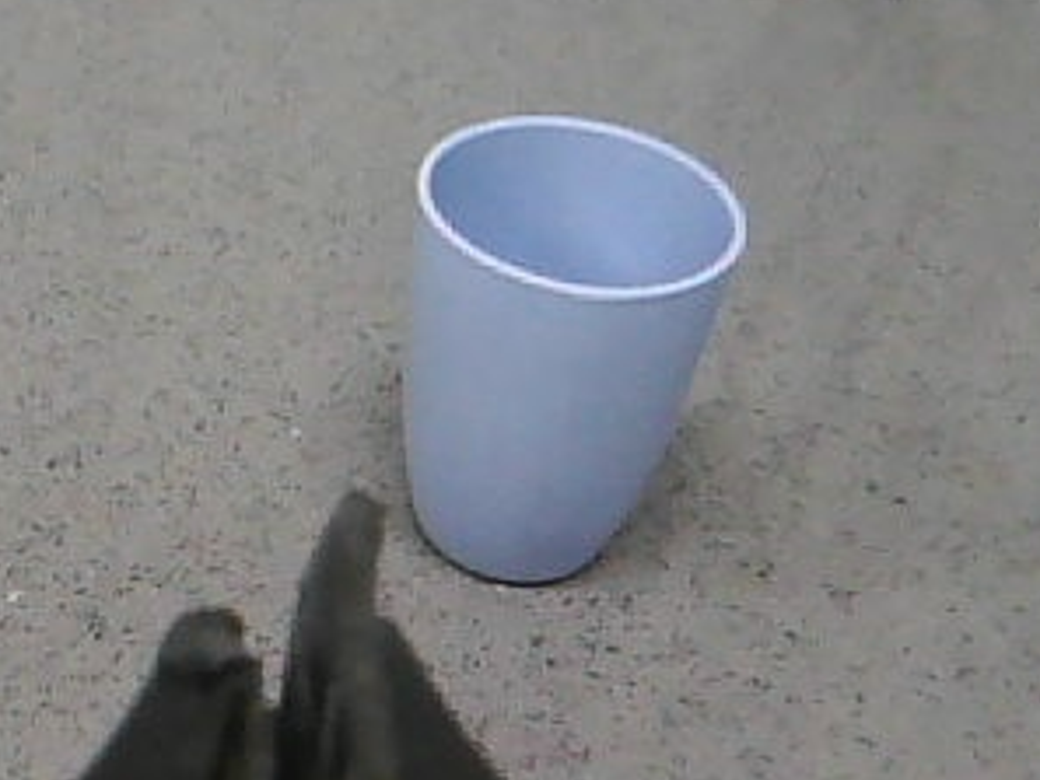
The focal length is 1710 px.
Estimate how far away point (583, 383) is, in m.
0.396
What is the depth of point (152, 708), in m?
0.107
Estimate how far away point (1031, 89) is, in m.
0.717
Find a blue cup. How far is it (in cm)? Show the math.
Pixel: (576, 239)
Edge pixels: (555, 578), (587, 121)
Size in the image = √((587 - 555)² + (578 - 121)²) = 458 px
Real size ≈ 11.9 cm
Depth = focal length · real size / size in the image = 1710 · 11.9 / 458 = 44.4 cm
